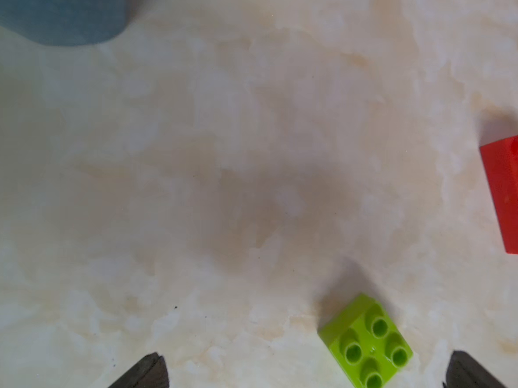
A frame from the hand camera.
I'm about to grab the green brick at (369, 349). How wide is it? Reply in plain English.
Answer: About 3.1 cm.
